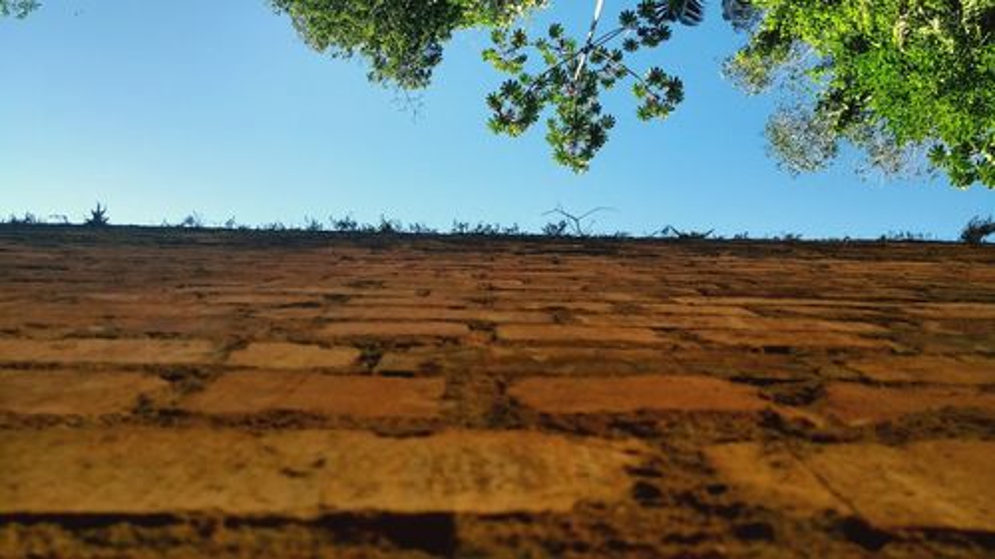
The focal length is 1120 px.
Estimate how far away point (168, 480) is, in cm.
81.9
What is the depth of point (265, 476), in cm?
82.7
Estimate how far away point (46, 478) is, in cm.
81.6
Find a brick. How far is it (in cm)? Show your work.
Position in the image: (319, 394)
Opposite edges: (188, 396), (440, 396)
Span in pixels = 440 - 188 = 252 px
Real span ≈ 22.5 cm
Distance = focal length * real span / span in pixels = 1120 * 22.5 / 252 = 100.0 cm
